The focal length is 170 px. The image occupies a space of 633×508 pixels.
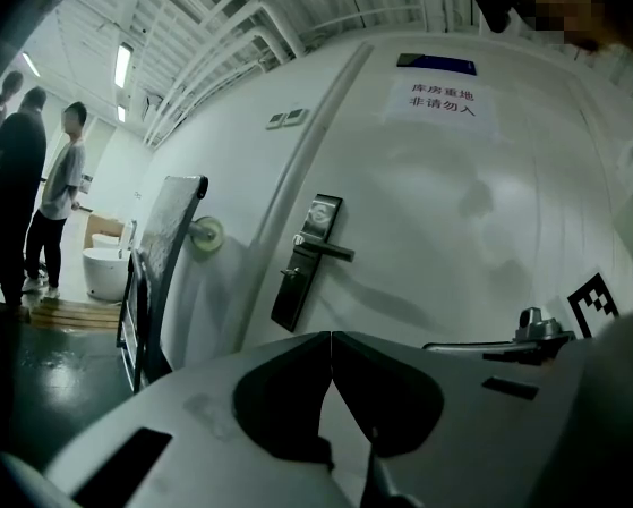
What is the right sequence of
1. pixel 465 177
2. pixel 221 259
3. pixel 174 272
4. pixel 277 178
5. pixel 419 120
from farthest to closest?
pixel 174 272 → pixel 221 259 → pixel 277 178 → pixel 419 120 → pixel 465 177

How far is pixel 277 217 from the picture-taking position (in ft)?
1.525

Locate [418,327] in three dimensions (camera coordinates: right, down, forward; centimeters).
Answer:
(18.3, 13.5, 26.8)

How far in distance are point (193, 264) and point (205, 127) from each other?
1.214 metres

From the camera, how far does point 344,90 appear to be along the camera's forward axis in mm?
444

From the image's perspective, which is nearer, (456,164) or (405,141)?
(456,164)

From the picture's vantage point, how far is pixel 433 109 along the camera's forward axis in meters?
0.302

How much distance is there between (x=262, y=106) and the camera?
709 millimetres

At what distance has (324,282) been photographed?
36.8cm

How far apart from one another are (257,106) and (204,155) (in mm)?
466

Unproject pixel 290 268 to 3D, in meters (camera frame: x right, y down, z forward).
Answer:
(-0.061, 0.033, 0.396)

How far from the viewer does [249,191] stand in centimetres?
57.6

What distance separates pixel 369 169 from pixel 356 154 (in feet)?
0.200

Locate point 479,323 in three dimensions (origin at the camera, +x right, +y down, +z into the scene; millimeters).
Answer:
(285, 127, 218)

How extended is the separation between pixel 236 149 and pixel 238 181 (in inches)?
9.46

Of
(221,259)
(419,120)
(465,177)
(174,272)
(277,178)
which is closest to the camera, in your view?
(465,177)

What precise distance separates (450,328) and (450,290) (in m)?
0.068

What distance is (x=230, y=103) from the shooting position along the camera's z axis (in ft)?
3.186

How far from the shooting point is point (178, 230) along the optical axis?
1.384ft

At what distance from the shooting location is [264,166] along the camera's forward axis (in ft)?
1.862

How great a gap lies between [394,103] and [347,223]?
1.256 feet

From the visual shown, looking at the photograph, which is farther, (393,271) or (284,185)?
(284,185)
